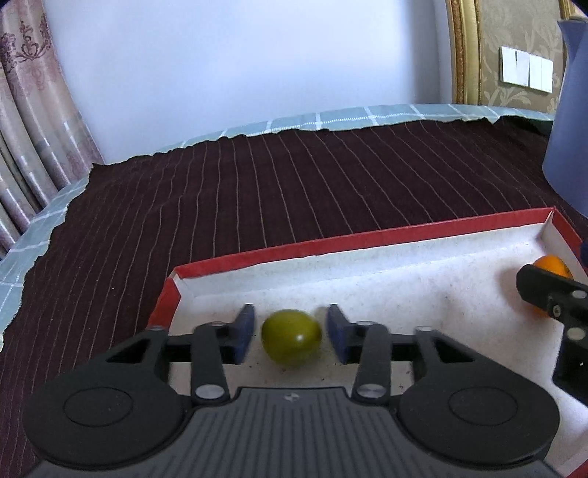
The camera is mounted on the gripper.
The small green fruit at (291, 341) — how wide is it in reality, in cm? 3.3 centimeters
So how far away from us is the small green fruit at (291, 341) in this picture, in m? 0.137 meters
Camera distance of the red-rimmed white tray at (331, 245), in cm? 17.7 centimeters
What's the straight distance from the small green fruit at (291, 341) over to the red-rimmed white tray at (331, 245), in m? 0.069 meters
